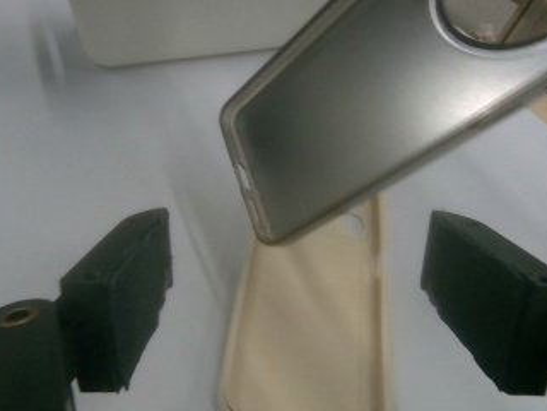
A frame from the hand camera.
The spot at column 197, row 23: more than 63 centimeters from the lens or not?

no

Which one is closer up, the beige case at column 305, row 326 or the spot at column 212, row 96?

the beige case at column 305, row 326

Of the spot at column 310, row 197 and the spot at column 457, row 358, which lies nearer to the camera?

the spot at column 310, row 197

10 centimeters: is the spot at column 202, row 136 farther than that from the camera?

yes

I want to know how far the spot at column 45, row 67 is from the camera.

29.1 centimeters

